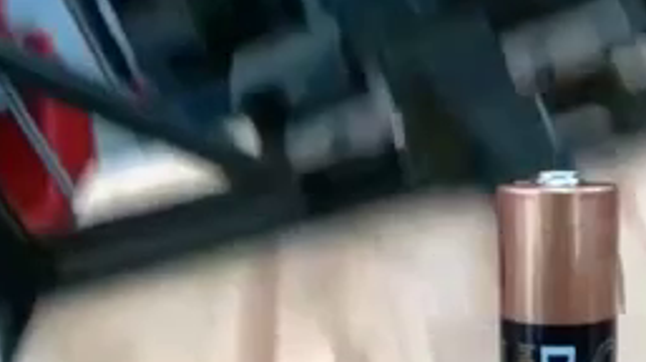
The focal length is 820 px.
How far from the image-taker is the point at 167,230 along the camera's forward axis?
635 mm

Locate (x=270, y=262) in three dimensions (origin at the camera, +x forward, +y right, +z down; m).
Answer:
(0.588, -0.035, 0.059)

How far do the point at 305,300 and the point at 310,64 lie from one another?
331 millimetres

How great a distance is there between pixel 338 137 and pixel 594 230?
6.21 inches

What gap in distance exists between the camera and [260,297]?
21.93 inches

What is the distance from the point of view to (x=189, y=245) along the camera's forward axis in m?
0.616

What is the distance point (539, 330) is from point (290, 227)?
52.0cm

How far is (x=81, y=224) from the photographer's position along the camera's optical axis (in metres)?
0.672

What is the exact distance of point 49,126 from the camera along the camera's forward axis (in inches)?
63.57

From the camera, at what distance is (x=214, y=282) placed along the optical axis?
588mm

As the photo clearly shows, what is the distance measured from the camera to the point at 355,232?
1.930 feet

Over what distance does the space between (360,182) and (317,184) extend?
0.100ft

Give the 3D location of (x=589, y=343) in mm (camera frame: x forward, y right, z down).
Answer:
(86, 30, 18)

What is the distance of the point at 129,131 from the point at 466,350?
264 mm

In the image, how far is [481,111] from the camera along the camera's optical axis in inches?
7.73

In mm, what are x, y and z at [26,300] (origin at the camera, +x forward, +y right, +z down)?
(622, -208, 88)

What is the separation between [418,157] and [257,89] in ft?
0.156

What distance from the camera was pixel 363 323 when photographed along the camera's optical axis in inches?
19.82
